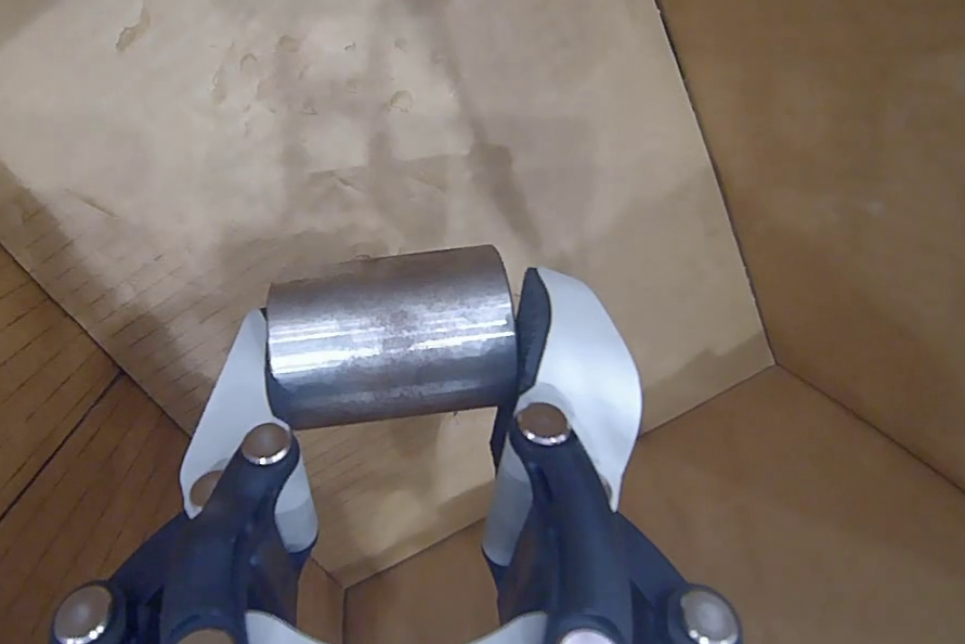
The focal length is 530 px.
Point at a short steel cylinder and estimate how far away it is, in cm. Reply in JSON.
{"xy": [380, 365], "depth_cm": 10.3}
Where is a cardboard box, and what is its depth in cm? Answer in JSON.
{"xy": [879, 40], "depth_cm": 9.5}
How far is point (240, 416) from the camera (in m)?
0.097
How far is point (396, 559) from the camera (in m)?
0.238
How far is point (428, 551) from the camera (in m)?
0.237
